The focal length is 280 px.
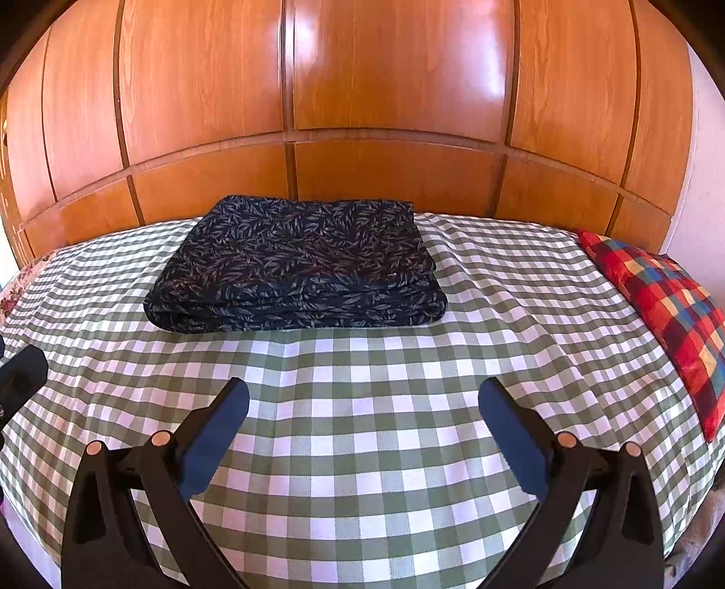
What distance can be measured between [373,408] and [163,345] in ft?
0.656

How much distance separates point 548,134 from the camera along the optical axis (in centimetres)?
39.0

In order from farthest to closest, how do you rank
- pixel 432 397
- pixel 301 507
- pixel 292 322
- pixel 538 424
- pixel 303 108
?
pixel 303 108
pixel 292 322
pixel 432 397
pixel 301 507
pixel 538 424

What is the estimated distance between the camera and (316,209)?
0.339 meters

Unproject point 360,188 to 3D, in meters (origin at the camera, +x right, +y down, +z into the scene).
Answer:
(-0.002, -0.208, 0.478)

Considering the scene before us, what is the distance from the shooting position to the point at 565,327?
0.854 ft

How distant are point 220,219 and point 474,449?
0.360 meters

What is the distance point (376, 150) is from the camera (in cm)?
43.6

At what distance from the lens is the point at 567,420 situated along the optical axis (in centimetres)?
16.8

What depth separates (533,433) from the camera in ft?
0.226

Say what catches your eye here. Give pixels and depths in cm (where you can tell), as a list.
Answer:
- pants (295, 267)
- bed (363, 408): 18.6 cm
- glossy panelled wooden wardrobe (363, 91): 36.6 cm
- red patchwork-check cushion (671, 313)

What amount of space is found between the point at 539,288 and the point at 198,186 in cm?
60.9

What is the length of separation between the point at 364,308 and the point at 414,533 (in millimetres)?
173

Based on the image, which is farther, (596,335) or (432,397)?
(596,335)

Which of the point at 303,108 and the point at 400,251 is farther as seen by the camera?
the point at 303,108

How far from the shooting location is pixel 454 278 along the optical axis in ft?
1.006

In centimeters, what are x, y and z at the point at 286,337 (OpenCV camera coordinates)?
(-6.5, 3.0, 23.3)

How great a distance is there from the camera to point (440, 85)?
35.5cm
